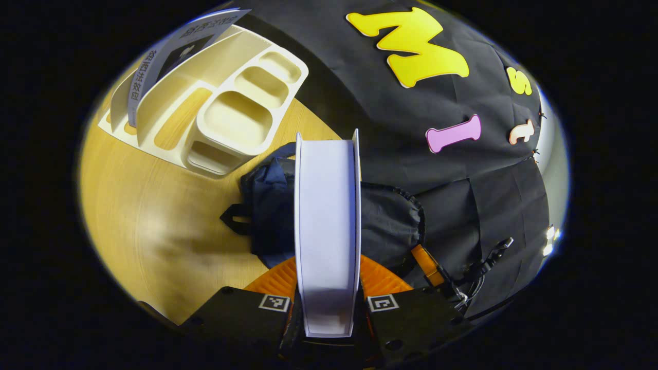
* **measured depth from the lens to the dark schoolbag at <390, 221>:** 30cm
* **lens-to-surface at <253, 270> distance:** 25cm
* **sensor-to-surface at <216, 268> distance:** 19cm
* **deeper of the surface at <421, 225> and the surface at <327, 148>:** The surface at <421, 225>
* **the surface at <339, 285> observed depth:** 9cm
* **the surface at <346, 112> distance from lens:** 51cm
